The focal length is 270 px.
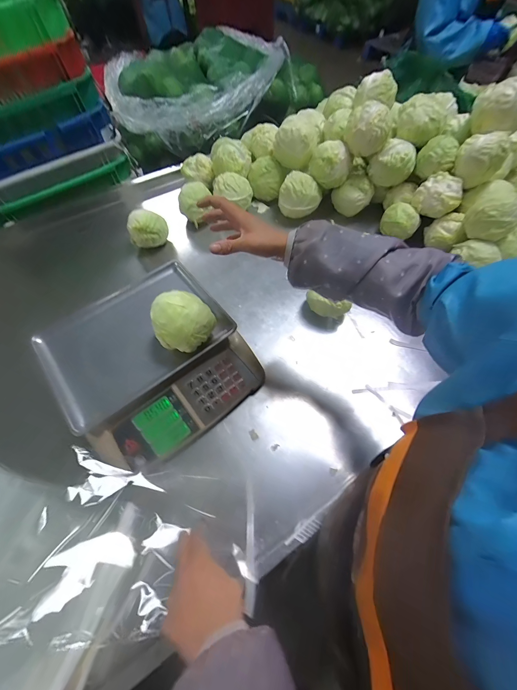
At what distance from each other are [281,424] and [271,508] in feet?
0.510

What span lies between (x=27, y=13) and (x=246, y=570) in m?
1.414

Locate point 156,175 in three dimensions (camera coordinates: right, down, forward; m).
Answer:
(-0.364, -0.605, 0.961)

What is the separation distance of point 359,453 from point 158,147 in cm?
182.4

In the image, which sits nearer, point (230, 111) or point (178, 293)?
point (178, 293)

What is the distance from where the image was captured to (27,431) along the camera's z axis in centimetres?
116.5

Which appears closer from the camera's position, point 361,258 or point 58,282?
point 361,258

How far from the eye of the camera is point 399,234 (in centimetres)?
79.4

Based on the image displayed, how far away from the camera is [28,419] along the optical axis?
1.181 metres

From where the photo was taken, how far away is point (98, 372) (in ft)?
1.658

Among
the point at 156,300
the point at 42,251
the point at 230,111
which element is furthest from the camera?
the point at 230,111

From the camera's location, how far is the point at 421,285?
343 millimetres

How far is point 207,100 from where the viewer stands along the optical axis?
52.54 inches

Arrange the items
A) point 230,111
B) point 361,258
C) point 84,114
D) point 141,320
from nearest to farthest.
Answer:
1. point 361,258
2. point 141,320
3. point 84,114
4. point 230,111

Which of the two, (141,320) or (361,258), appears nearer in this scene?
(361,258)

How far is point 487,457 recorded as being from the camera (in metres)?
0.198

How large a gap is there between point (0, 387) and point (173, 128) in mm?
1498

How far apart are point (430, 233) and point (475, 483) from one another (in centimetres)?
75.6

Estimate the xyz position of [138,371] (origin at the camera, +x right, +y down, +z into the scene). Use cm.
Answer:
(-23.0, 5.0, 51.5)

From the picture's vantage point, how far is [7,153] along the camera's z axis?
885mm

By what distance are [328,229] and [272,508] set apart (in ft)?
1.588

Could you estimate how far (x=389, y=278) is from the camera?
35.3 centimetres

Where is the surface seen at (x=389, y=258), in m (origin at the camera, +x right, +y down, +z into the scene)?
(0.177, -0.116, 0.363)
